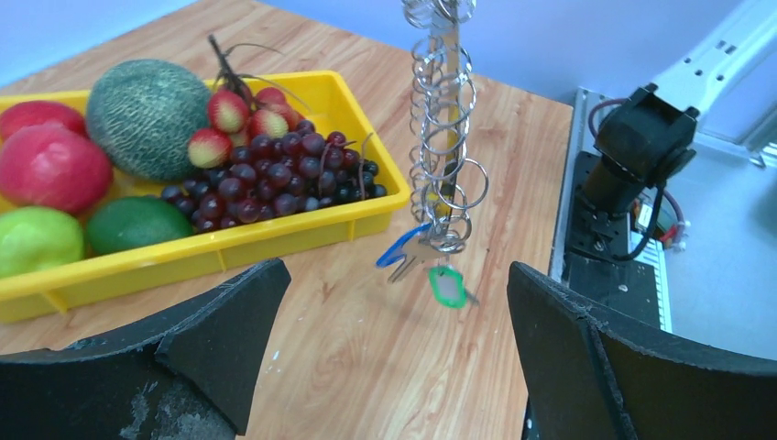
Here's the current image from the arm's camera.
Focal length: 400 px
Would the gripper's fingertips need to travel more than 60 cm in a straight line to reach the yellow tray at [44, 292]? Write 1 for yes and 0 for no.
0
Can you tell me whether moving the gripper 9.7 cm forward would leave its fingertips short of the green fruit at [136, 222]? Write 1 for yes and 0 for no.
1
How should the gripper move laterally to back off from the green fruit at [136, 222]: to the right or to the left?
Right.
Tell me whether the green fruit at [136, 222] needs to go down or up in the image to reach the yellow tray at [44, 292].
Down.
